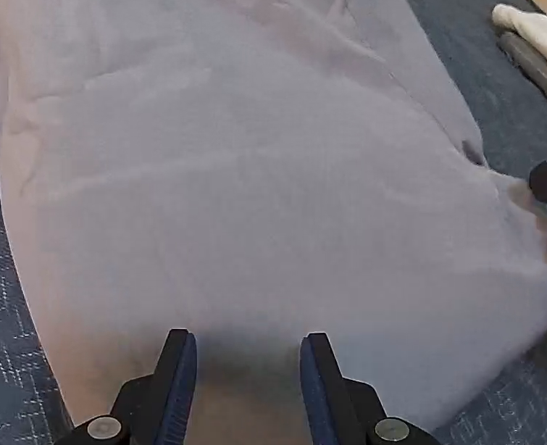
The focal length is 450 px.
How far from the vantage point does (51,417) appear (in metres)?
0.149

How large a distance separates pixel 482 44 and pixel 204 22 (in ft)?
1.402

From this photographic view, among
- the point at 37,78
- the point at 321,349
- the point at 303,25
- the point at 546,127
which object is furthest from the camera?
the point at 546,127

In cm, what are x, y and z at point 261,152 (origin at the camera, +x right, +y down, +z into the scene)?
(-0.4, -2.1, 13.6)

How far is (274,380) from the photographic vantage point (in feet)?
0.376

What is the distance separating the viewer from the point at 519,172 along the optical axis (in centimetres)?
33.6

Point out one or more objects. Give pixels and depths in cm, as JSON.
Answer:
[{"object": "lilac garment", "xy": [216, 108], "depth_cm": 13.7}]

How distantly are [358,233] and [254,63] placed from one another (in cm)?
6.8

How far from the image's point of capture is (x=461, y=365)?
140 mm

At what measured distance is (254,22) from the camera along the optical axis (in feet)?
0.511

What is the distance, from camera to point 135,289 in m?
0.111

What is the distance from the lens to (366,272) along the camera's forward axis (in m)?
0.134

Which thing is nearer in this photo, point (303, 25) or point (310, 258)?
point (310, 258)

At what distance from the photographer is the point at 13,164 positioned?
0.120m

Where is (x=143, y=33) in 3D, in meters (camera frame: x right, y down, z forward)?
(-0.043, -0.063, 0.136)

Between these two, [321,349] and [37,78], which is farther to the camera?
[37,78]

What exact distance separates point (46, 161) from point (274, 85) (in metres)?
0.079

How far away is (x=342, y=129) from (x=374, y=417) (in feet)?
0.330
